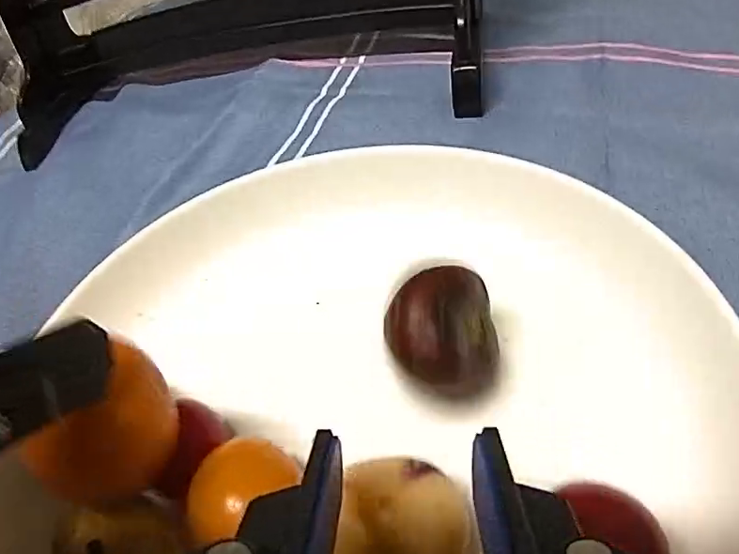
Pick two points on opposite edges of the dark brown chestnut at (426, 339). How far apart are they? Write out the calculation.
Real span ~ 3.3 cm
Endpoints: (388, 348), (494, 324)
Span in pixels = sqrt((494 - 388)**2 + (348 - 324)**2) = 109 px
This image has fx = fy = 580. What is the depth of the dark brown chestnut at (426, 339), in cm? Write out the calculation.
Depth = focal length * real span / span in pixels = 580 * 3.3 / 109 = 17.6 cm
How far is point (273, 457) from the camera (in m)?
0.148
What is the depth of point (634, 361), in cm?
17.2
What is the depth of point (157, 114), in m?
0.359
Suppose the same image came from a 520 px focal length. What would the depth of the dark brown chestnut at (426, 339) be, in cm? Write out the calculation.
Depth = focal length * real span / span in pixels = 520 * 3.3 / 109 = 15.7 cm
